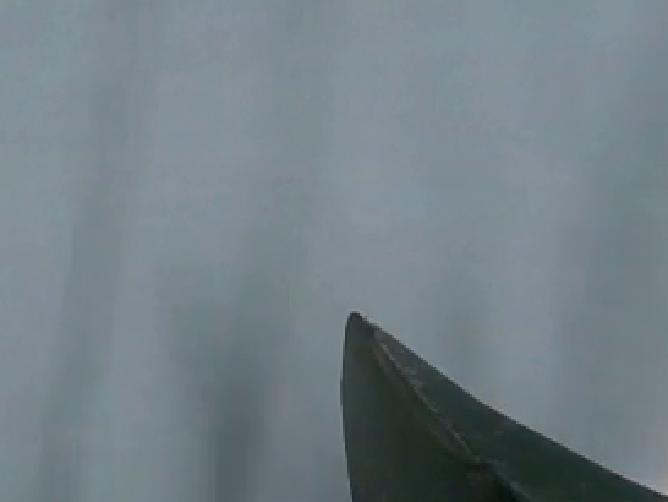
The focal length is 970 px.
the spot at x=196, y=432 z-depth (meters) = 0.250
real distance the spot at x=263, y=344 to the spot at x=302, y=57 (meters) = 0.073
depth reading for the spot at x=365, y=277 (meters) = 0.247
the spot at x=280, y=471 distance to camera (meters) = 0.256
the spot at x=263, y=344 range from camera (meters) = 0.248
